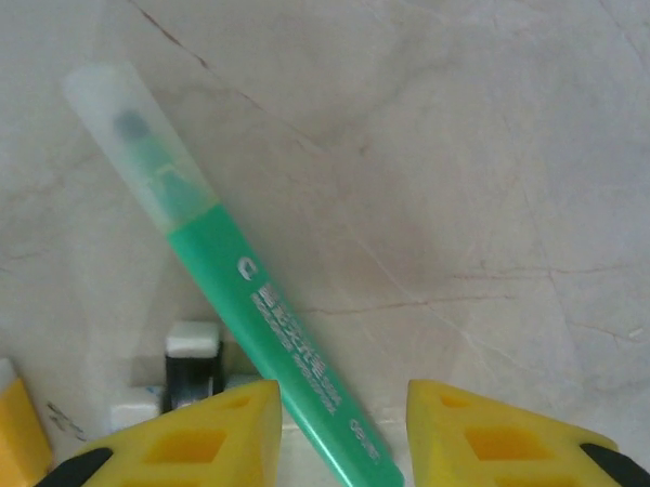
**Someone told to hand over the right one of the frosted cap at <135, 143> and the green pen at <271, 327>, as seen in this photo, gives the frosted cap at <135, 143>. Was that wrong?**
yes

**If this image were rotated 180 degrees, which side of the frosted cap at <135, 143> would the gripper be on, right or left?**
left

